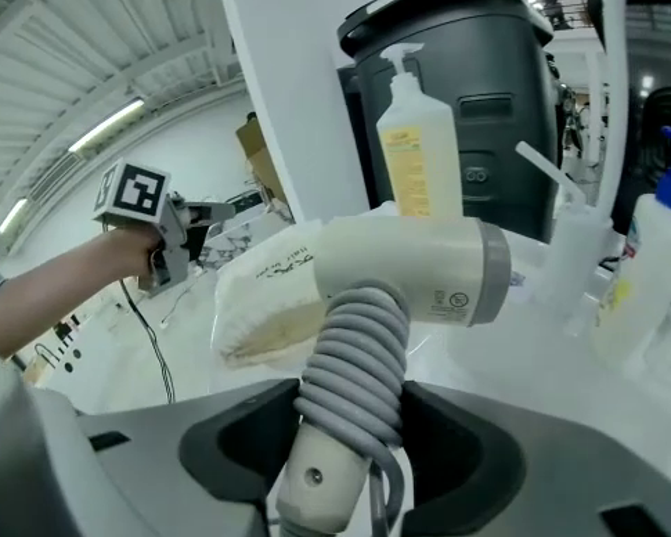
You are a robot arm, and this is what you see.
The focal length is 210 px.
[request] Looking at this photo, what's the depth of the barrel at (397, 269)? Say it as you would aloud.
[reply] Four inches
[request] For the spot at (368, 249) and the spot at (432, 152), whose distance to the camera is larger?
[reply] The spot at (432, 152)
[request] Is the camera more than 5 inches away from the spot at (487, 332)?
[reply] Yes
[request] what depth is the spot at (325, 428) at
Say it as you would aloud.
[reply] Three inches
[request] Let me know the depth of the spot at (414, 276). Say it as you would aloud.
[reply] Four inches
[request] Please tell me the depth of the spot at (357, 460) as seen from the camera. Say it as you would aloud.
[reply] Three inches
[request] For the log: distance between the barrel at (397, 269) and the spot at (325, 428)? Say it as you would aloud.
[reply] Three inches
